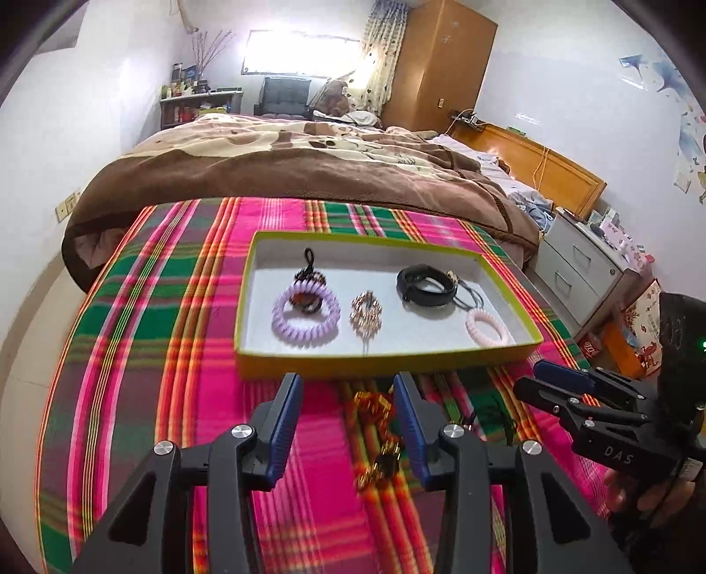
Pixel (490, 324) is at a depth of 27.1 cm.
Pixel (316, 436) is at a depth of 15.9 cm.
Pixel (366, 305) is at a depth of 25.1 cm.
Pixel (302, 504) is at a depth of 12.5 cm.
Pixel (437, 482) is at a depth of 6.5 cm.
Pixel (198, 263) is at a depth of 25.1 cm.
